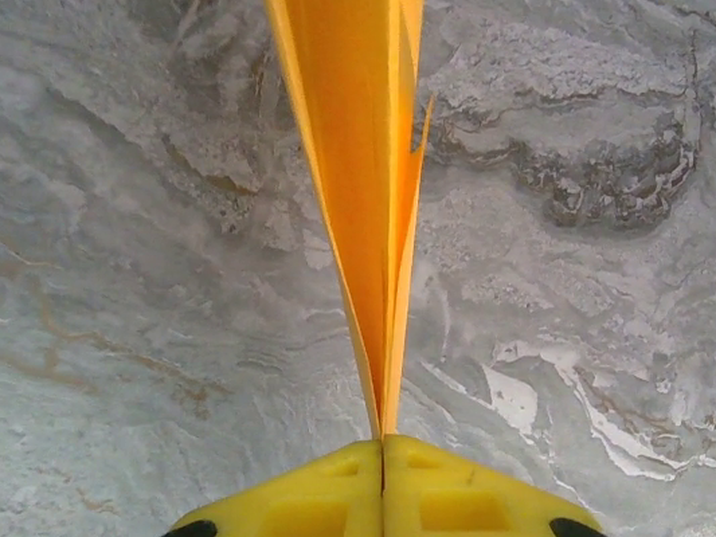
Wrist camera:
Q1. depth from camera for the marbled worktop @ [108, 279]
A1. 192 millimeters

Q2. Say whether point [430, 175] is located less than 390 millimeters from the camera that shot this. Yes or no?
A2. yes

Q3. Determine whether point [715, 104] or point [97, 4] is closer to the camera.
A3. point [97, 4]

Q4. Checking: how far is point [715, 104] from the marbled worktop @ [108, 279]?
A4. 318 millimeters

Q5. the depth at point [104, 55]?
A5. 196 millimeters

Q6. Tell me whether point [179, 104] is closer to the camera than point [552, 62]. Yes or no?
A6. yes

